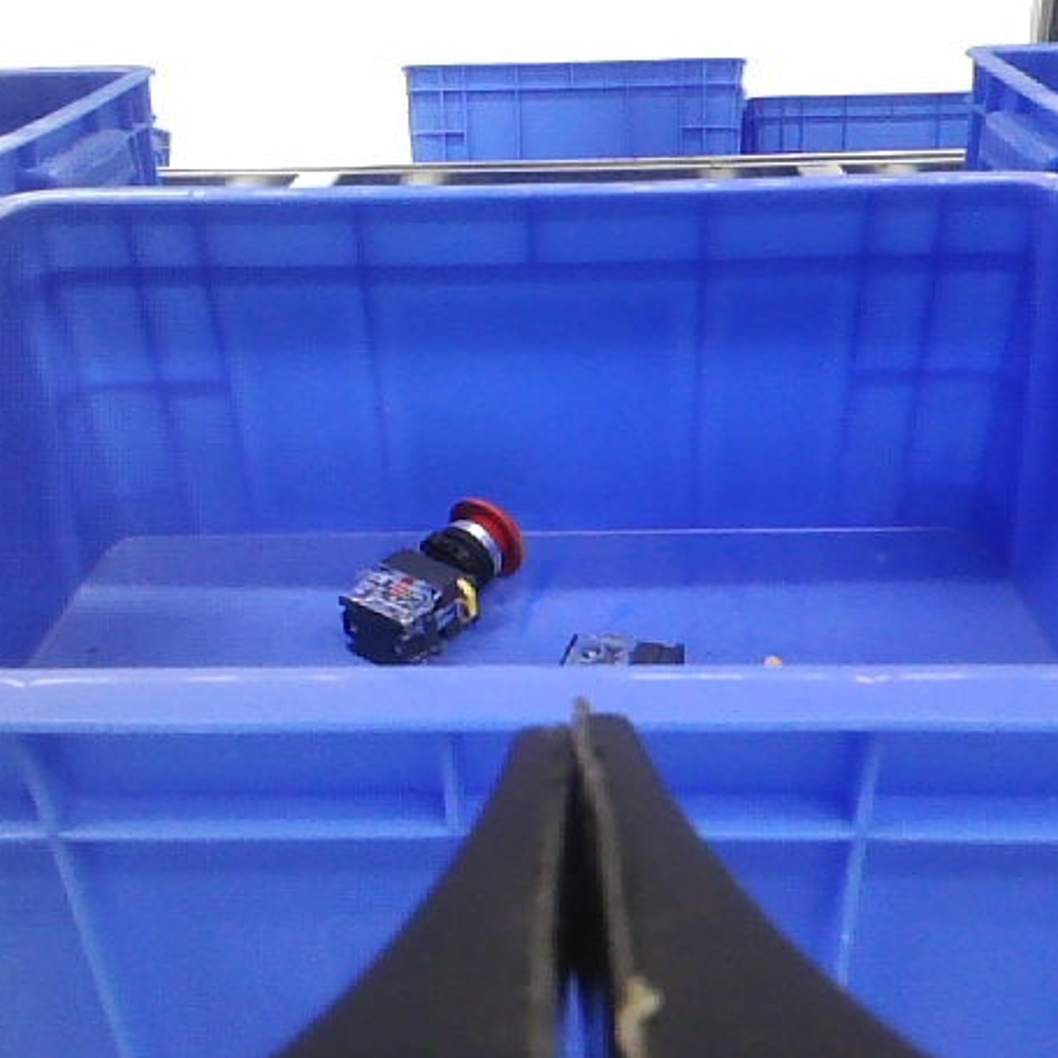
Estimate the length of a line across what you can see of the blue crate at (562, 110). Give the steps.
True size ≈ 42.3 cm
Edge pixels: (412, 114), (744, 106)
Size in the image = √((744 - 412)² + (114 - 106)²) = 332 px
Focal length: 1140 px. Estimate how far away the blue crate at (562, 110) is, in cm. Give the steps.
Distance = focal length · true size / size in the image = 1140 · 42.3 / 332 = 145.2 cm
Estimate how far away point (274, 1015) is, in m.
0.229
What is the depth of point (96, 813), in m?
0.198
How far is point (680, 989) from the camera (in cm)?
6.9
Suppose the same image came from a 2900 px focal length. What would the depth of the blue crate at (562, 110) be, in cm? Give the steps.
Distance = focal length · true size / size in the image = 2900 · 42.3 / 332 = 369.5 cm
